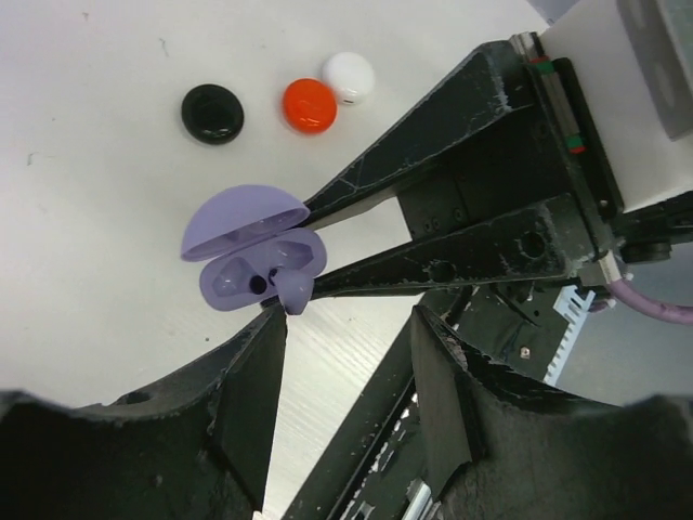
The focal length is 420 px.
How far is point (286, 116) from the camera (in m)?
0.363
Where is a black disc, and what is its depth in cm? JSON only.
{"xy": [210, 111], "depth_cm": 33.2}
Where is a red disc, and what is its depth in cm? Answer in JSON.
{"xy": [309, 98], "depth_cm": 36.1}
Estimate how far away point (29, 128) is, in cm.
30.1
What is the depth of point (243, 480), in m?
0.088
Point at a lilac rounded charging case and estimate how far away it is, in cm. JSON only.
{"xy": [242, 230], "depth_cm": 14.2}
